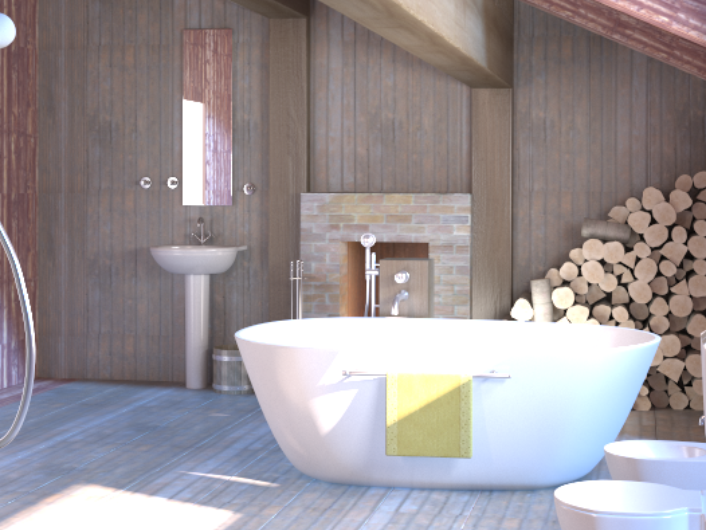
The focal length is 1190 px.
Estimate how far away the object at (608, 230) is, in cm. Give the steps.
Endpoints: (581, 231), (636, 240)
True size ≈ 33.8 cm
Size in the image = √((636 - 581)² + (240 - 231)²) = 56 px
Depth = focal length · true size / size in the image = 1190 · 33.8 / 56 = 718.2 cm
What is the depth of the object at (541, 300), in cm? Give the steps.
Endpoints: (541, 278), (544, 322)
True size ≈ 26.8 cm
Size in the image = √((544 - 541)² + (322 - 278)²) = 44 px
Depth = focal length · true size / size in the image = 1190 · 26.8 / 44 = 724.8 cm
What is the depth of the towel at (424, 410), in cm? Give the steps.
Endpoints: (386, 415), (472, 415)
True size ≈ 36.5 cm
Size in the image = 472 - 386 = 86 px
Depth = focal length · true size / size in the image = 1190 · 36.5 / 86 = 505.1 cm
